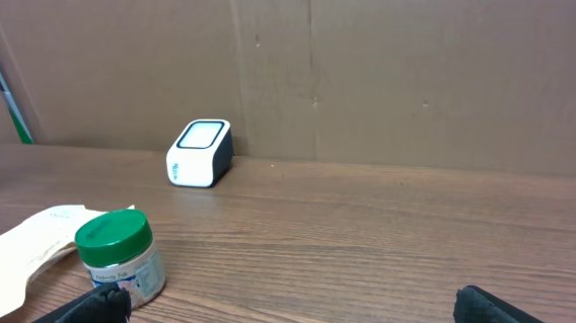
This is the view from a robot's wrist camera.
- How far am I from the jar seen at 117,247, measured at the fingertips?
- That's about 26.5 cm.
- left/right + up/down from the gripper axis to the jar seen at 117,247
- It's 16.7 cm left and 10.9 cm down in the gripper's frame.
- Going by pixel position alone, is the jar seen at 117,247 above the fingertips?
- Yes.
